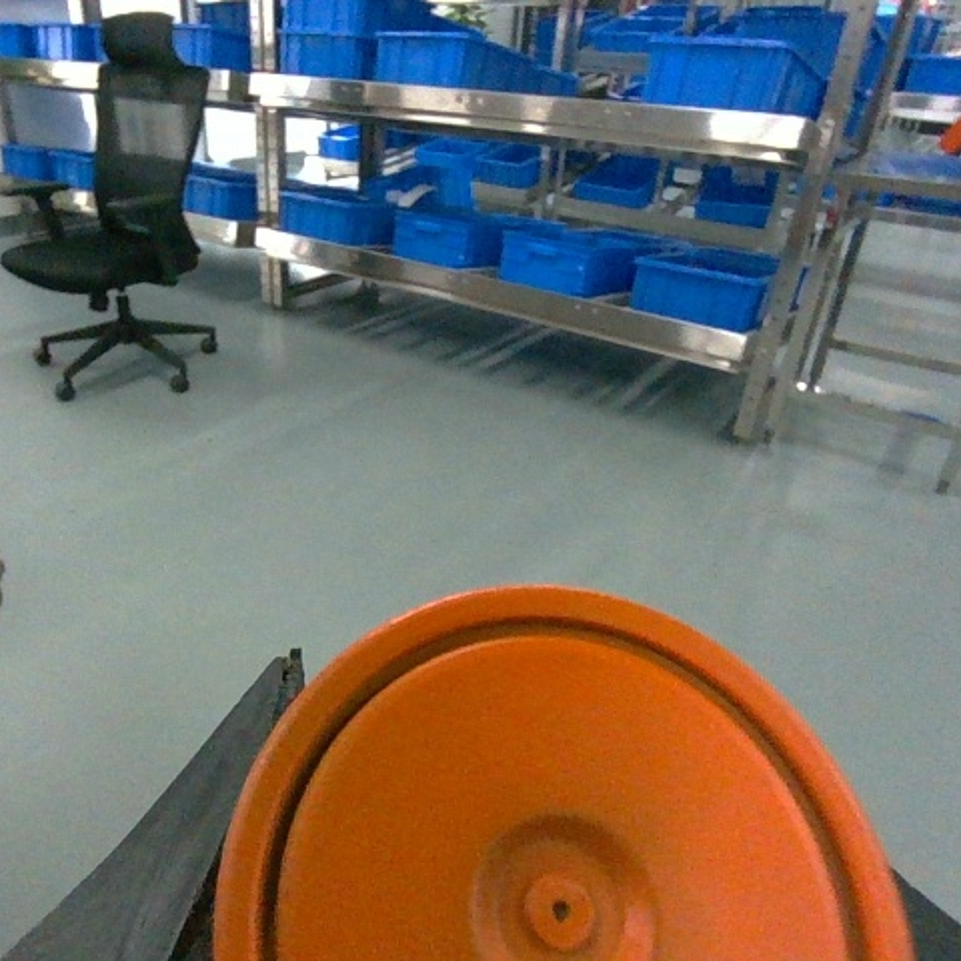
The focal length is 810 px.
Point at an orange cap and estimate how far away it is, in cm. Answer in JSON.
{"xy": [559, 801], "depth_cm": 6.6}
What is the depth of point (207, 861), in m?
0.066
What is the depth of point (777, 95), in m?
1.966
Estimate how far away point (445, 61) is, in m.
2.414
